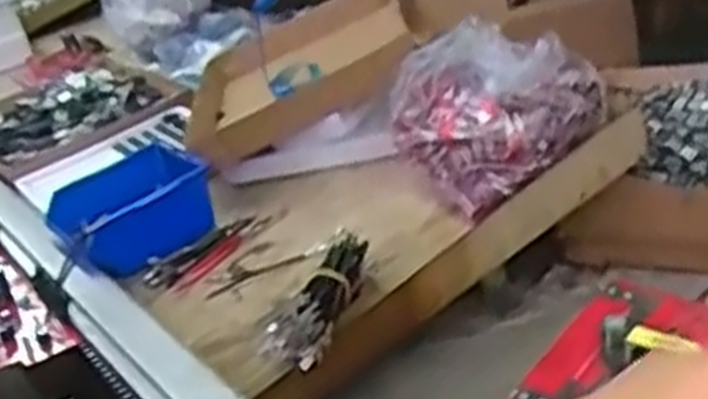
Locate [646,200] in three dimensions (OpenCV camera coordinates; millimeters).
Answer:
(241, 1, 837)

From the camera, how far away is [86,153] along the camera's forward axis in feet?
3.726

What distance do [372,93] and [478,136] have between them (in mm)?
178

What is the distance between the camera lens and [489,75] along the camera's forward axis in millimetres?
805

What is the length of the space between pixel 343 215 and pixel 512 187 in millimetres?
149

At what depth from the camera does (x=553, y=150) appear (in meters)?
0.802

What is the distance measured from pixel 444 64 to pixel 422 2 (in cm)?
127.6

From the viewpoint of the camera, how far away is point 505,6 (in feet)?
6.523

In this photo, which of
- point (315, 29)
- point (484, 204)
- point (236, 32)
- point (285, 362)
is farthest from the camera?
point (236, 32)

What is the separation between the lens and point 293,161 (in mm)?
954

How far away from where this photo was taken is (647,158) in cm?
87.0

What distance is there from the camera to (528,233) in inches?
31.09

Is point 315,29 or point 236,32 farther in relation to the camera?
point 236,32

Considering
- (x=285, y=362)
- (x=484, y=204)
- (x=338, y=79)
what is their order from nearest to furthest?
(x=285, y=362)
(x=484, y=204)
(x=338, y=79)

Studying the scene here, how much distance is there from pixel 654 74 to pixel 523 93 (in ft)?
1.119

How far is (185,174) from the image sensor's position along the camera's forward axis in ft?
2.886

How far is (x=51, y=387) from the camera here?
31.23 inches

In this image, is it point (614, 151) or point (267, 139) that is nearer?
point (614, 151)

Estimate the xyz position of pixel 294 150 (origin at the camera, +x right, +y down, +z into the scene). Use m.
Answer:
(-0.055, -0.046, 0.949)

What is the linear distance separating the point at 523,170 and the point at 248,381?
0.271m

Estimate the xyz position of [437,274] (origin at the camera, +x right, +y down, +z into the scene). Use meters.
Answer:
(0.061, 0.055, 0.739)

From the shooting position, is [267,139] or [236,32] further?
[236,32]
